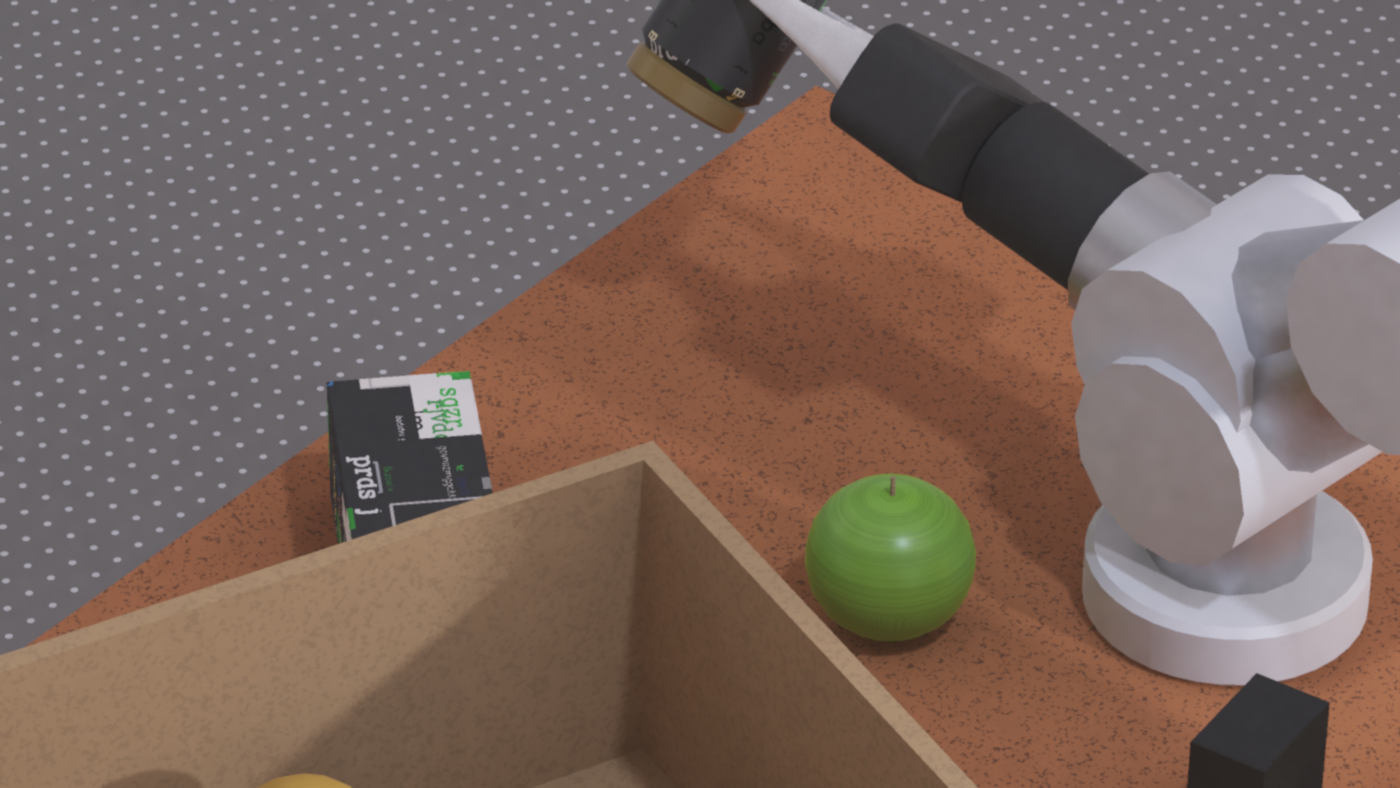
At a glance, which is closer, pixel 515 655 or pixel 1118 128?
pixel 515 655

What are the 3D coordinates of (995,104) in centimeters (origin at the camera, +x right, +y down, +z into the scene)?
(13.9, -13.6, 290.4)

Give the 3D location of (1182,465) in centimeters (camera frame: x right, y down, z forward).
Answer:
(22.3, 3.3, 284.7)

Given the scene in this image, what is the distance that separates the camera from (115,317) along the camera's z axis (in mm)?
4344

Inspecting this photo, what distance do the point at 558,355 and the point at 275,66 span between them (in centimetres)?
152.8

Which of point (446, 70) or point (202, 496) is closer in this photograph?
point (202, 496)

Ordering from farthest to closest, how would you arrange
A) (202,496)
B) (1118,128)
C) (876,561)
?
(1118,128) > (202,496) > (876,561)

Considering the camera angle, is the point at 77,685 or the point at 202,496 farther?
the point at 202,496

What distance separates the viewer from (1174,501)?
9.389 feet

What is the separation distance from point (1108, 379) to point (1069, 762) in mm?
179

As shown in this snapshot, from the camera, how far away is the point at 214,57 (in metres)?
4.617

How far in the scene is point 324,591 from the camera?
8.872 ft

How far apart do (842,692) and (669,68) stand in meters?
0.461

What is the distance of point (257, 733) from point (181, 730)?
4.0cm

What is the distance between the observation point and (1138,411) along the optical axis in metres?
2.853

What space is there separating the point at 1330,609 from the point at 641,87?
1756 millimetres

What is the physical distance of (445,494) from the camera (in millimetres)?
2905

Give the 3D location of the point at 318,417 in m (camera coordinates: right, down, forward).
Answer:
(-0.263, 0.016, 4.250)

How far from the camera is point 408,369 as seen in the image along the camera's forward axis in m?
4.297

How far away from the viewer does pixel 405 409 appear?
9.708 feet

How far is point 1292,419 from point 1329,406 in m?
0.053

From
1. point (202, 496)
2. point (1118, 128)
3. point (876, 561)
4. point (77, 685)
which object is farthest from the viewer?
point (1118, 128)

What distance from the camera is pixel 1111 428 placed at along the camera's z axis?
287.3 cm
